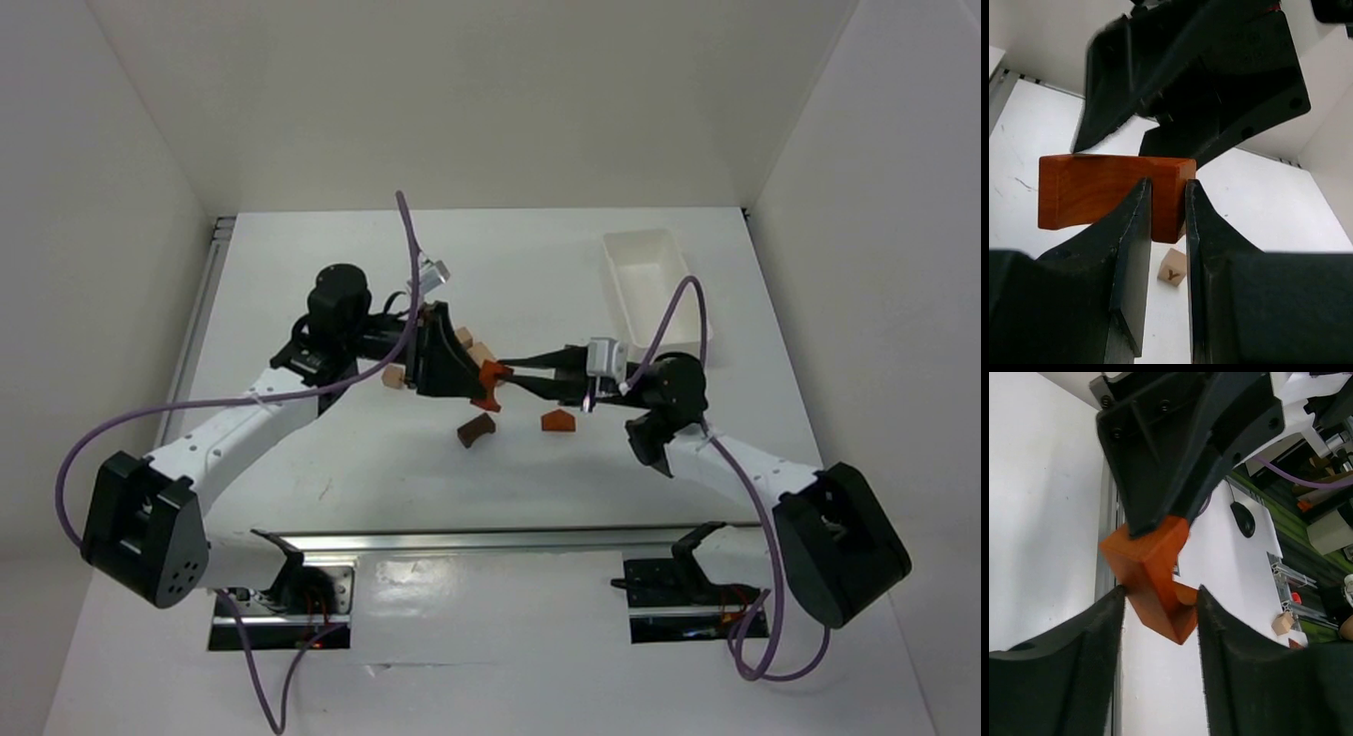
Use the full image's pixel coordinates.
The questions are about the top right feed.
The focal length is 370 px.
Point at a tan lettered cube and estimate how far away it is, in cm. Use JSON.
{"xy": [1173, 267], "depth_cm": 46.0}
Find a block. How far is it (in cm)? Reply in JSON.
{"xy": [1091, 189], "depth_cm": 16.2}
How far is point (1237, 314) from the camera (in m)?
0.03
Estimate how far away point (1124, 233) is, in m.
0.09
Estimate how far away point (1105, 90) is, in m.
0.18
